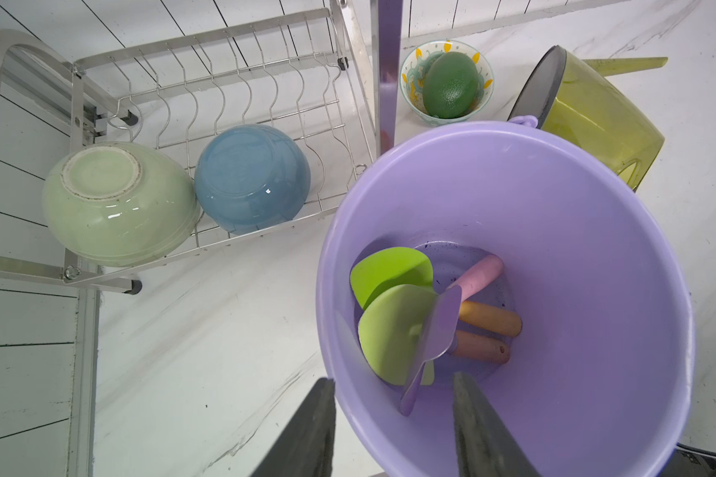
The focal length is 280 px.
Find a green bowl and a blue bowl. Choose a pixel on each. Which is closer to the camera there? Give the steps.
Green bowl: at (116, 202), depth ≈ 22.8 cm
Blue bowl: at (251, 180), depth ≈ 26.2 cm
Depths: 22.8 < 26.2
Answer: green bowl
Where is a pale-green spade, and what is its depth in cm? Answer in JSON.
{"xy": [392, 331], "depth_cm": 21.5}
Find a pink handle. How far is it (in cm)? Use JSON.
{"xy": [480, 273], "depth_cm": 28.6}
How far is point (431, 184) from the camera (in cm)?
22.1
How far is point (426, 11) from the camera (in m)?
0.422
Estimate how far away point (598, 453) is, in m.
0.159
